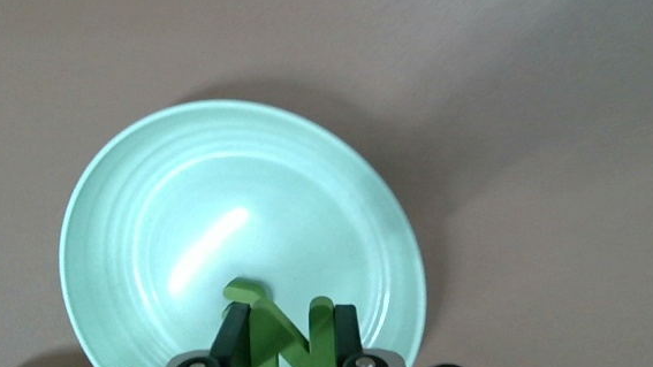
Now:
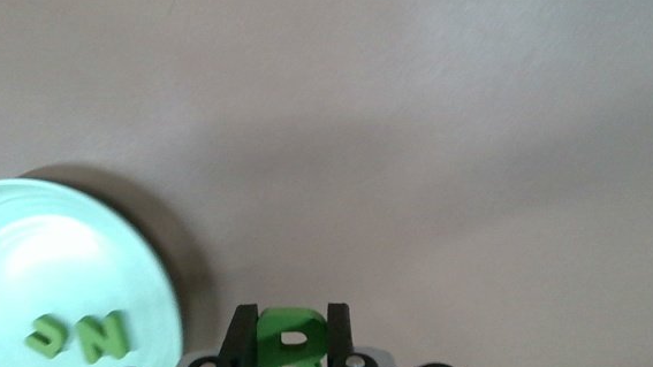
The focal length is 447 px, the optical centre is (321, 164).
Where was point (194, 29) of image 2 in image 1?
out of view
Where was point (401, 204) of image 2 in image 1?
out of view
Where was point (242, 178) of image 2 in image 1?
[402, 11]
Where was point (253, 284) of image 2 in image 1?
[466, 140]
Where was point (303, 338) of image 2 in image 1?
moved
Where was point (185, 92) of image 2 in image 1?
out of view
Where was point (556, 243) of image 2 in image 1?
out of view
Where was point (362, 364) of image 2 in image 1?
on the gripper
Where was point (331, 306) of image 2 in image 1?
on the gripper
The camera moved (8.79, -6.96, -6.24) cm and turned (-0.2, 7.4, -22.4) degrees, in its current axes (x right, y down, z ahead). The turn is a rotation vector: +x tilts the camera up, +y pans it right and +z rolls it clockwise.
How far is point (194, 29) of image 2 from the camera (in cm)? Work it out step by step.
In image 1: out of view, so can't triangulate
Depth ≈ 27.5 cm
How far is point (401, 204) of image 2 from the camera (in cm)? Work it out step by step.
In image 1: out of view, so can't triangulate
Depth ≈ 27.8 cm
